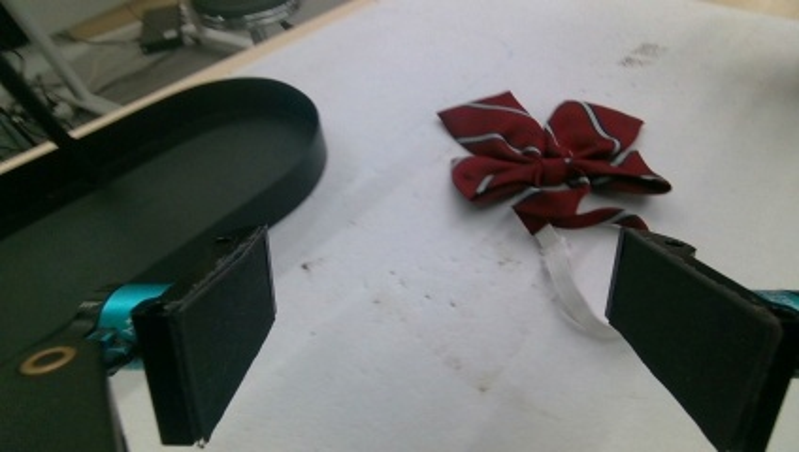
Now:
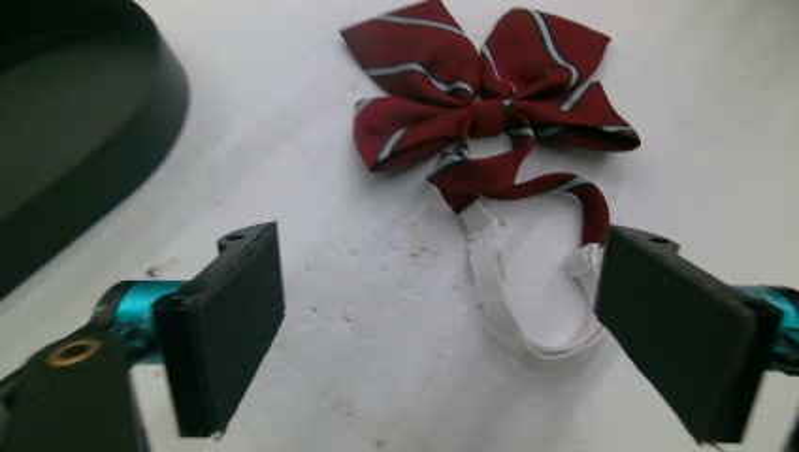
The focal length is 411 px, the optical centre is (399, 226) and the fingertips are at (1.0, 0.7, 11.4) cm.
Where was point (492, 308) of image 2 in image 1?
[565, 296]
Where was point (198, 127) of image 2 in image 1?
[335, 173]
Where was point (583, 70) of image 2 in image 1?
[623, 142]
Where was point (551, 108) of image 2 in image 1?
[601, 164]
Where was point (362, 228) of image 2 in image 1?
[461, 244]
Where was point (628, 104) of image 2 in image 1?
[662, 167]
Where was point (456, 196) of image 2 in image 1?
[533, 221]
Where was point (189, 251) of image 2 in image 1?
[332, 253]
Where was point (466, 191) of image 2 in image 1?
[541, 214]
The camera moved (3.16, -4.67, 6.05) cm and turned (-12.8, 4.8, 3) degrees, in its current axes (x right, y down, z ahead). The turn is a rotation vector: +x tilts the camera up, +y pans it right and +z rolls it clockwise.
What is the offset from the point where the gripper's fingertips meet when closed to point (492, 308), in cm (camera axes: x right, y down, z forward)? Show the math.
In image 1: (565, 296)
Lens distortion: small
Without the rotation = (565, 296) rotated by (12.8, -4.8, -3) degrees = (526, 195)
Shift in y = 195 − 308 = -113 px
Pixels from centre = 195 − 226 = -31 px
Depth = (focal length × move down − pixels from centre × move ahead) / shift = (411 × (-4.67) − (-31) × 6.05) / (-113) = (-1919.37 − (-187.55)) / (-113) = -1731.82 / (-113) = 15.3 cm
Right of the camera = (x − centre x) × depth / focal length = (492 − 399) × 15.3 / 411 = 3.5 cm
Down from the camera = (y − centre y) × depth / focal length = (308 − 226) × 15.3 / 411 = 3.1 cm
Offset = (right, down, depth) − fingertips = (3.5, 3.1, 15.3) − (1.0, 0.7, 11.4) = (2.5, 2.4, 3.9) cm
Would the fingertips close on that exact spot? no
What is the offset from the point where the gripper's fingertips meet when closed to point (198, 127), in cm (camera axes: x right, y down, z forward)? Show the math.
In image 1: (335, 173)
Lens distortion: small
Without the rotation = (335, 173) rotated by (12.8, -4.8, -3) degrees = (289, 78)
Shift in x = 289 − 198 = 91 px
Pixels from centre = 289 − 399 = -110 px
Depth = (focal length × move right − pixels from centre × move ahead) / shift = (411 × 3.16 − (-110) × 6.05) / 91 = (1298.76 − (-665.5)) / 91 = 1964.26 / 91 = 21.6 cm
Right of the camera ≈ -10.7 cm
Down from the camera ≈ -5.3 cm
Offset = (right, down, depth) − fingertips = (-10.7, -5.3, 21.6) − (1.0, 0.7, 11.4) = (-11.7, -6.0, 10.2) cm
Would the fingertips close on that exact spot? no
